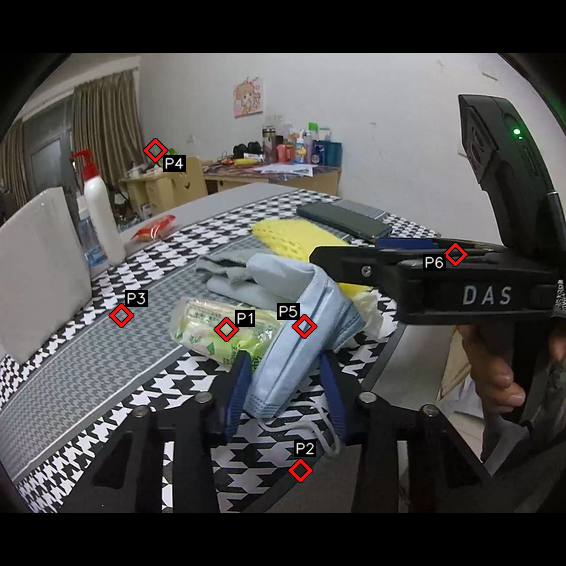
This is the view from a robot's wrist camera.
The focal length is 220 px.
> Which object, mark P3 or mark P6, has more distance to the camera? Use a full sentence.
As for mark P3 and mark P6, the farther away is mark P3.
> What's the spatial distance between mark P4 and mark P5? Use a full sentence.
The distance of mark P4 from mark P5 is about 3456 mm.
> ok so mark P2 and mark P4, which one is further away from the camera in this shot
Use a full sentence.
Between mark P2 and mark P4, the one lying at greater depth is mark P4.
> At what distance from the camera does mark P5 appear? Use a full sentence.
Mark P5 lies at roughly 107 mm from the camera.
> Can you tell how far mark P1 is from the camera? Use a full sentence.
The range from the camera to mark P1 is 127 mm.
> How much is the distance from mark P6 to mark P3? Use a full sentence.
The Euclidean distance from mark P6 to mark P3 measures 276 mm.
